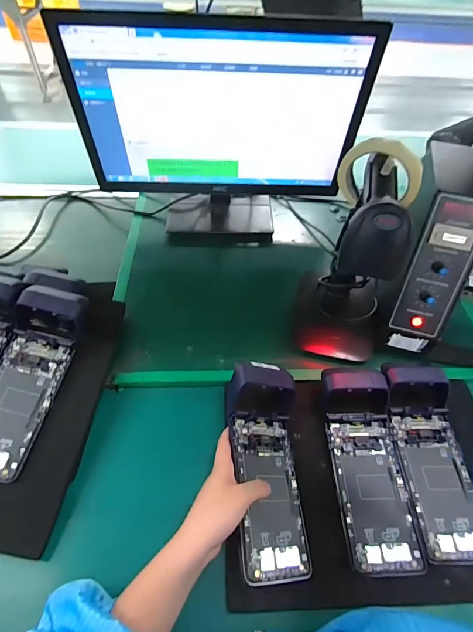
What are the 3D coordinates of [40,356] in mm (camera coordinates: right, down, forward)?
(-247, 51, 453)

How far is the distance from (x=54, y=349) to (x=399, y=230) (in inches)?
16.88

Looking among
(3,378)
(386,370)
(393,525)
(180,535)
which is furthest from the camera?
(386,370)

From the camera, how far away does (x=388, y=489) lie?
0.416 metres

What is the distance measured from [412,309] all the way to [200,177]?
0.423 metres

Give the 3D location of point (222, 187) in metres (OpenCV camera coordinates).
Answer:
(-0.027, -0.238, 0.668)

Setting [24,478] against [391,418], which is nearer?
[24,478]

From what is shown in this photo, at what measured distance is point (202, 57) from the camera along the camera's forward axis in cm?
51.8

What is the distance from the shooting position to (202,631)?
1.133 ft

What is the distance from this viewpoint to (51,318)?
1.651ft

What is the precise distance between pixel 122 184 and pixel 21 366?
0.398 metres

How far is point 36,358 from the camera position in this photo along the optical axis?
1.480 ft

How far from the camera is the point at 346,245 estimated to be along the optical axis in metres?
0.386

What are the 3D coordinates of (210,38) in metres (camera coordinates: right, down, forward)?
(-0.037, -0.392, 0.510)

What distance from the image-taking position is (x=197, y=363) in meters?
0.522

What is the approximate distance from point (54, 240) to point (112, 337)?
33.0 cm

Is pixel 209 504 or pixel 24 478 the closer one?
pixel 209 504

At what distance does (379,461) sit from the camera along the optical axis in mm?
436

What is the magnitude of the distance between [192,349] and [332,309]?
0.223 m

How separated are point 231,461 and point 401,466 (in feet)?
0.688

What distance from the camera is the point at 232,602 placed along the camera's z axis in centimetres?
35.8

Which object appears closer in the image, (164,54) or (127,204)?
(164,54)

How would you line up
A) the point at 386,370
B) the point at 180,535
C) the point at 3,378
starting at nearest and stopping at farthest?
the point at 180,535
the point at 3,378
the point at 386,370
